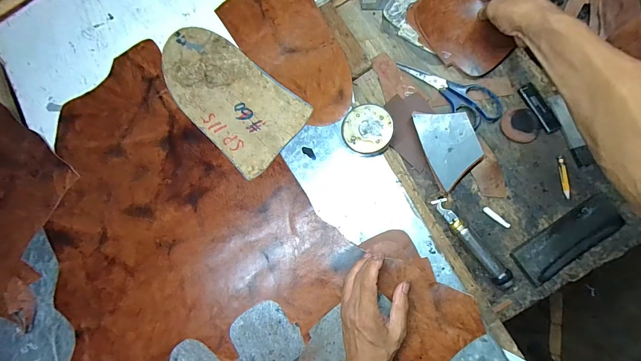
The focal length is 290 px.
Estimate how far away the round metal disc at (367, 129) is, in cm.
44.5
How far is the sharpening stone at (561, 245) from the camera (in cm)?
40.5
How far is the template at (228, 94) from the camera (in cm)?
49.0
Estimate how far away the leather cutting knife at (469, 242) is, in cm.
41.7
